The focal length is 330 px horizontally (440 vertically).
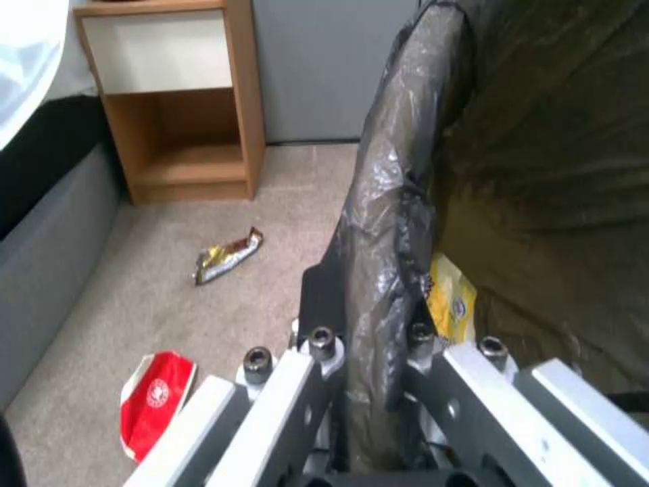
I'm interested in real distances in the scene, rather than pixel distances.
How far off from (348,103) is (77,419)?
1.04m

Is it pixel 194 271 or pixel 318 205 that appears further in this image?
pixel 318 205

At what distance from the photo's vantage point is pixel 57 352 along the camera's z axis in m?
0.69

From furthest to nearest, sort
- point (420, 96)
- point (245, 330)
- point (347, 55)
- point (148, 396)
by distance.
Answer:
point (347, 55) > point (245, 330) > point (148, 396) > point (420, 96)

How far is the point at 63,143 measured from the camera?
2.546 ft

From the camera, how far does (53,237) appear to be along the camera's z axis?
72.4 cm

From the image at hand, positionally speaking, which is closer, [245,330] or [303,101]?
[245,330]

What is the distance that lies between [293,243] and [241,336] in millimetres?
268

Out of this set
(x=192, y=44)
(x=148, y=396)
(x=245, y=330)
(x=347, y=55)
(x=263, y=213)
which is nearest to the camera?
(x=148, y=396)

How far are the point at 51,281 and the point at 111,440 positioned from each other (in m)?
0.34

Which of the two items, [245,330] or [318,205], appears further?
[318,205]

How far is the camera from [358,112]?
123.6 centimetres

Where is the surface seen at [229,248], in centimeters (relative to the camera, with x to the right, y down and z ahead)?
(-24.0, 0.4, 83.8)

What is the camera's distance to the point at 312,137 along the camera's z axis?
50.68 inches

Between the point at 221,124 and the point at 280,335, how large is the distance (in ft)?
2.59

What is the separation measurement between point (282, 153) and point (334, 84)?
10.63 inches

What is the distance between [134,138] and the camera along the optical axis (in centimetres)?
102.1

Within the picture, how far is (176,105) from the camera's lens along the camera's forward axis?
1.21 metres

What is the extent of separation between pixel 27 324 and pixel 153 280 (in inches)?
9.64

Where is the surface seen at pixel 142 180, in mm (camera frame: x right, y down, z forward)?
(-570, -155, 1030)

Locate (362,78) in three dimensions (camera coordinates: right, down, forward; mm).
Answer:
(135, -452, 1177)

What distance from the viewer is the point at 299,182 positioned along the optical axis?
3.635 feet

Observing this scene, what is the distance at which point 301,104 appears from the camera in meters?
1.23
